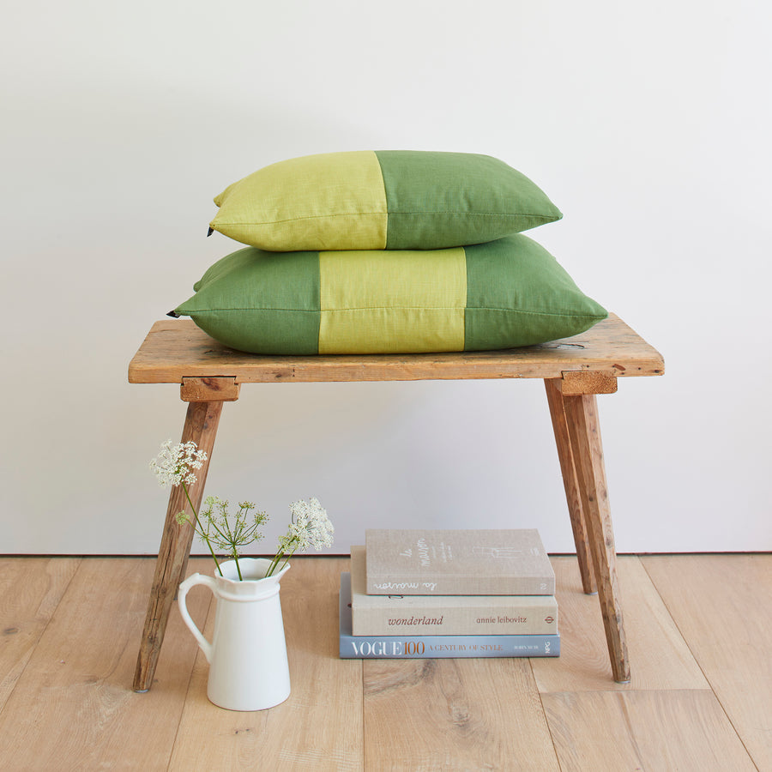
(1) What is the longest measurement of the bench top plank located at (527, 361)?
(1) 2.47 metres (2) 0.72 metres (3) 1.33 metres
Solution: 2
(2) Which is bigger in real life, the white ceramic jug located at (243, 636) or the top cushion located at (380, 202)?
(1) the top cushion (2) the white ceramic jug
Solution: 1
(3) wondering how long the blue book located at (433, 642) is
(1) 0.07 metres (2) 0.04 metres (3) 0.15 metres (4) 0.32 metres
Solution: 4
